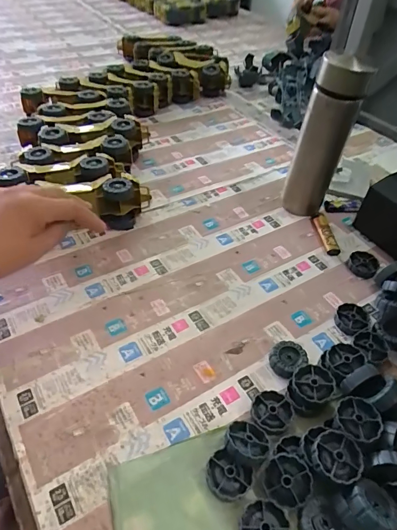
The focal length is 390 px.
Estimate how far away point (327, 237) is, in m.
0.537
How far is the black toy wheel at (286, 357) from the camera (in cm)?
40.2
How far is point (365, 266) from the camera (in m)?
0.503
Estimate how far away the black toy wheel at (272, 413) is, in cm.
36.5
